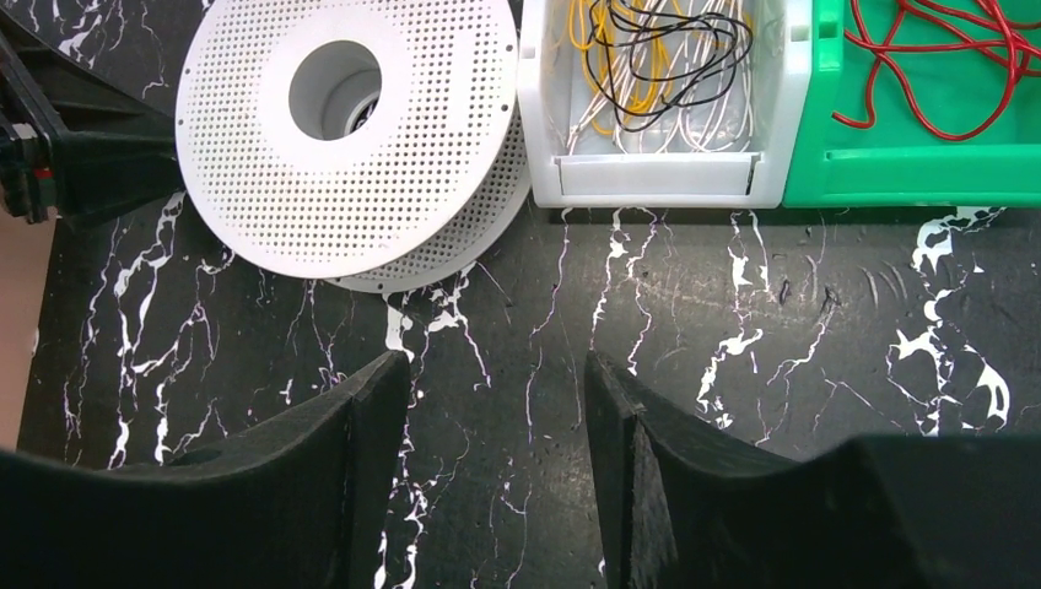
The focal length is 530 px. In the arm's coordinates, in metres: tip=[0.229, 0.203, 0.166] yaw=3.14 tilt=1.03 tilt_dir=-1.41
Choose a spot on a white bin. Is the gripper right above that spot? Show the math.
White bin: at (664, 178)
Going straight down, the gripper lands at: (579, 367)
Gap right in the image: about 0.050 m
Gap up in the image: about 0.088 m
Image right, in the arm's axes = (cos(yaw), sin(yaw)) = (cos(3.14), sin(3.14)) = (-1.000, 0.002)
Image up, in the arm's axes = (-sin(yaw), cos(yaw)) = (-0.002, -1.000)
Move = gap right * image right + gap up * image up = 0.050 * (-1.000, 0.002) + 0.088 * (-0.002, -1.000) = (-0.050, -0.088) m
Goal = tip + move = (0.229, 0.203) + (-0.050, -0.088) = (0.179, 0.115) m
Distance to move = sqrt((-0.050)^2 + (-0.088)^2) = 0.101 m
Lined up (within 0.02 m)? 0.101 >= 0.02, so no
